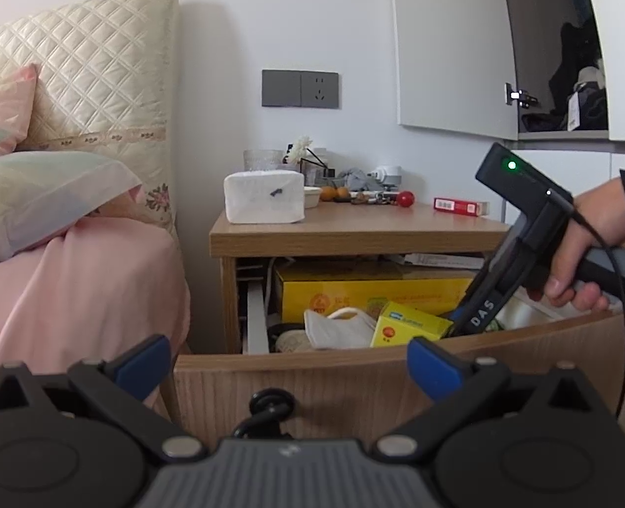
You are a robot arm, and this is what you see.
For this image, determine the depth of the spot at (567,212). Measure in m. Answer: Around 0.207 m.
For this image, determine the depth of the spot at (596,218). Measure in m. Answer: Around 0.203 m.
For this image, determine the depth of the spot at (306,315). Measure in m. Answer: Around 0.336 m.
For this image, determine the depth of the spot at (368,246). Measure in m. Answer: Around 0.379 m.
